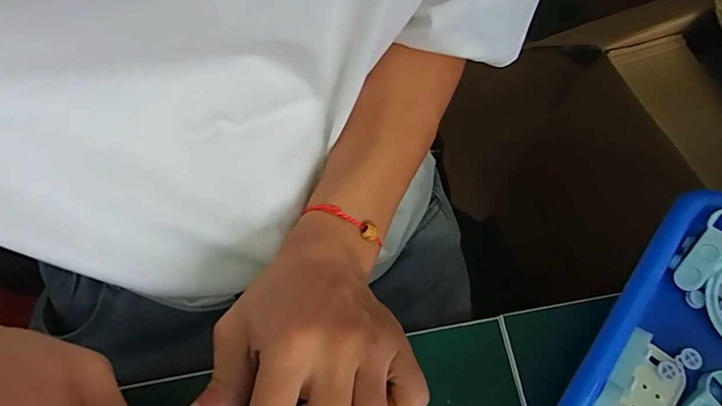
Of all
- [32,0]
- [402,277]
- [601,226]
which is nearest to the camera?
[32,0]

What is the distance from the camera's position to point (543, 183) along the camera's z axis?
24.78 inches

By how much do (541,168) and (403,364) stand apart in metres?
0.501

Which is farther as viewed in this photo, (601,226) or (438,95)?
(601,226)

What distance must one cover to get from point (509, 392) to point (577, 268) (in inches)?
17.43

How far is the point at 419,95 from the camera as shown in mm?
281

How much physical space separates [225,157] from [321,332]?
0.353 ft

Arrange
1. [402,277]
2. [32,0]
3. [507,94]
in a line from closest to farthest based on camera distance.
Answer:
[32,0], [402,277], [507,94]

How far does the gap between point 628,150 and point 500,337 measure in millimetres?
385

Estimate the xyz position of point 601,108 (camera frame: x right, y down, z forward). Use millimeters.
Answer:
(298, -117, 525)

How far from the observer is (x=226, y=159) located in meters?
0.243

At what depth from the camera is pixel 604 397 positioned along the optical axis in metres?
0.203

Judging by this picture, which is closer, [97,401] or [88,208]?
[97,401]

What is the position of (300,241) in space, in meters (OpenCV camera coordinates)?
(-0.032, 0.020, 0.241)

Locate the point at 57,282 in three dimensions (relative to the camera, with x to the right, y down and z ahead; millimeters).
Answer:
(-218, 57, 341)

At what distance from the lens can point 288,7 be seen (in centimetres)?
19.5

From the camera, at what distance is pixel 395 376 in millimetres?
206

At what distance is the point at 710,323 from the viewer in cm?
22.4

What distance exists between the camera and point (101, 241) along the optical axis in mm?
226

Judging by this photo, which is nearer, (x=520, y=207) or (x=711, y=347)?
(x=711, y=347)

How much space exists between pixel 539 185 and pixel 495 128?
11.4 centimetres

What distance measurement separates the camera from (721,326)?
222mm

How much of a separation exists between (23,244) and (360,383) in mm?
163
